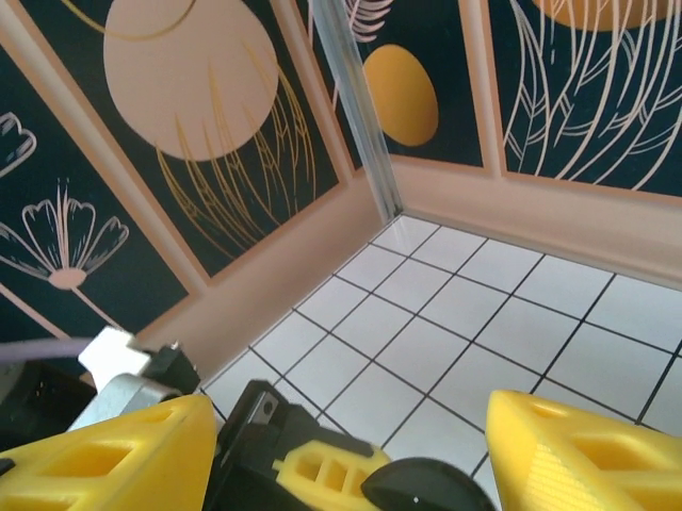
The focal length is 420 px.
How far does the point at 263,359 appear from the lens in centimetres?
68.3

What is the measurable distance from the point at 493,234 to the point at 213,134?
495 mm

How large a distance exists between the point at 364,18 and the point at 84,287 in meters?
0.593

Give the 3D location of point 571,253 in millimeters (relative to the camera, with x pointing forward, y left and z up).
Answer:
(637, -352, 9)

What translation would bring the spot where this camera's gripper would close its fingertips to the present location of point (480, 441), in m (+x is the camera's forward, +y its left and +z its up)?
(0.375, -0.154, -0.169)

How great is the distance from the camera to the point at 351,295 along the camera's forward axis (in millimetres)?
730

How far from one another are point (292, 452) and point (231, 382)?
532 millimetres

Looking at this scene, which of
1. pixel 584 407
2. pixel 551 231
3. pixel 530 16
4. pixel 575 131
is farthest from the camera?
pixel 551 231

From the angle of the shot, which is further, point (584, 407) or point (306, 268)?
point (306, 268)

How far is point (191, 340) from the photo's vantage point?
71.7cm

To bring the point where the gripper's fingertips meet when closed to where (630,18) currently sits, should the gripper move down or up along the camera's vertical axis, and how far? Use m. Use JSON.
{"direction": "up", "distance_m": 0.280}

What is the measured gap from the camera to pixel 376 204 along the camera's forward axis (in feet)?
2.982

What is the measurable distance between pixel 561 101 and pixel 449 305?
312 mm

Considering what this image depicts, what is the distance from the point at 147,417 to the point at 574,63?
0.575 meters

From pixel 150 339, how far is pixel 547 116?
669 millimetres

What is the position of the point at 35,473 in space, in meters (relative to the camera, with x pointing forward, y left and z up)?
(0.061, 0.045, -0.031)

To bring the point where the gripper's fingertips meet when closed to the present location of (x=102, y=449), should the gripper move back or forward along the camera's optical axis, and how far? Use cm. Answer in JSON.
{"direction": "back", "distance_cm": 2.2}

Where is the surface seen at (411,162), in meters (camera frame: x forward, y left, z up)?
(0.808, -0.137, 0.187)

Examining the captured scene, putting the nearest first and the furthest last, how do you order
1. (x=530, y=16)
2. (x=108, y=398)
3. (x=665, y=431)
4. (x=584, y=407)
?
(x=108, y=398) < (x=665, y=431) < (x=584, y=407) < (x=530, y=16)

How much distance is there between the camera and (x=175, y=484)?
0.242ft

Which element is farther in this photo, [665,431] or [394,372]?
[394,372]

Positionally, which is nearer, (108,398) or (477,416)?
(108,398)

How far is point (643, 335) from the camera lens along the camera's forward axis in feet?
1.631

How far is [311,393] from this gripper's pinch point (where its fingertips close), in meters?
0.530

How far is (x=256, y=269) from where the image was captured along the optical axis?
76.2cm

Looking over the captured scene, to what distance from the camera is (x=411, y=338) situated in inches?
24.16

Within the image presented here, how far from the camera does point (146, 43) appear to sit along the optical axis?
21.88 inches
